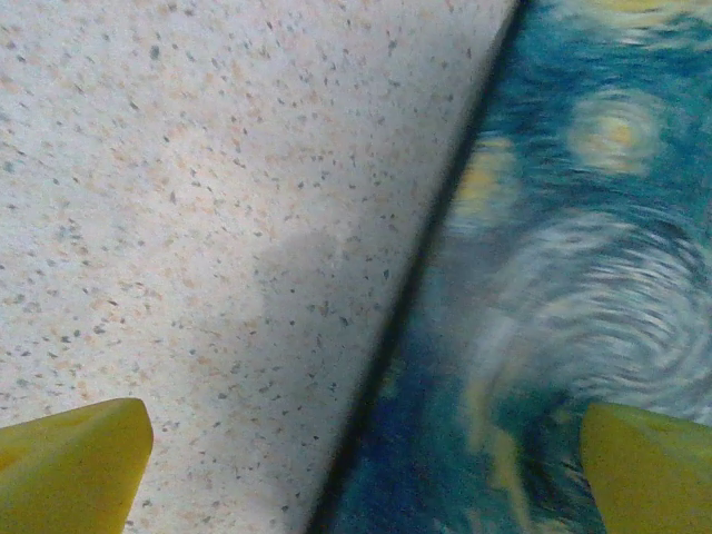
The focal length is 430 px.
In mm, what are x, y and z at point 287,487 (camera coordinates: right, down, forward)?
(-28, 89, 173)

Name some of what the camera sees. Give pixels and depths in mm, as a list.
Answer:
- table (167, 167): 168 mm

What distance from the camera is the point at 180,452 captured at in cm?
16.8

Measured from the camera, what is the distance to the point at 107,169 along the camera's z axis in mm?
165

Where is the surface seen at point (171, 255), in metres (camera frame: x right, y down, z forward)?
(-0.072, -0.004, 0.168)

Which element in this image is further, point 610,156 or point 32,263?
point 32,263

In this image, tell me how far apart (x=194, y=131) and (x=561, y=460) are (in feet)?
0.541

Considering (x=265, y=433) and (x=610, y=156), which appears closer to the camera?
(x=610, y=156)

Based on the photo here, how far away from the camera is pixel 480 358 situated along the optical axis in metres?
0.106

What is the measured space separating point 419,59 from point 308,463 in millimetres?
174

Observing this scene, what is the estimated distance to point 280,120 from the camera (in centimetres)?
17.5

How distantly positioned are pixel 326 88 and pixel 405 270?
0.082 meters

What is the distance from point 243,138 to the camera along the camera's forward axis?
17.2cm

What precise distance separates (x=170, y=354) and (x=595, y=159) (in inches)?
6.23

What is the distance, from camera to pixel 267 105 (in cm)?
17.4

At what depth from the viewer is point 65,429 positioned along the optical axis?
0.247 ft

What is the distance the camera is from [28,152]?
162mm
